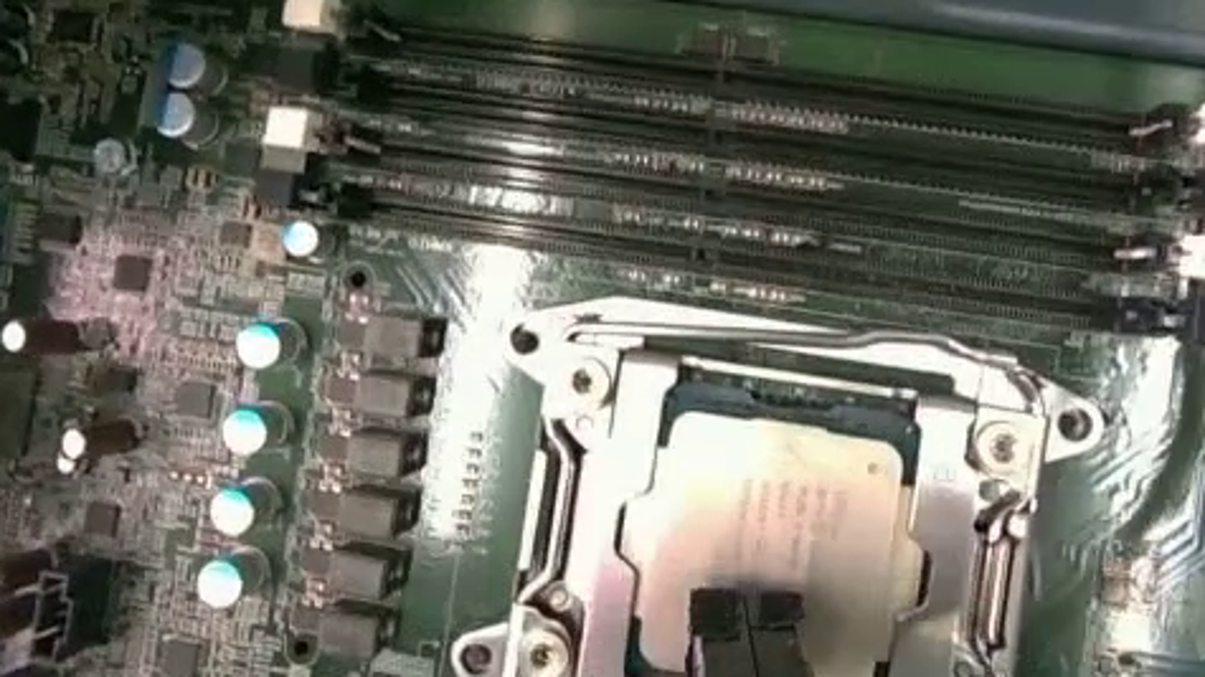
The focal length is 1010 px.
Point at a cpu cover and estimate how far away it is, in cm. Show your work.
Pixel: (993, 404)
Endpoints: (529, 494), (1028, 558)
Size in pixels = √((1028 − 529)² + (558 − 494)²) = 503 px
True size ≈ 8.3 cm
Distance from the camera = focal length × true size ÷ size in pixels = 1010 × 8.3 ÷ 503 = 16.7 cm
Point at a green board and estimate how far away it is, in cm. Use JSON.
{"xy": [485, 313], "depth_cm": 17.7}
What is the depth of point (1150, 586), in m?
0.17
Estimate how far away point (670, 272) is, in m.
0.17
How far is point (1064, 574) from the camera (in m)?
0.17
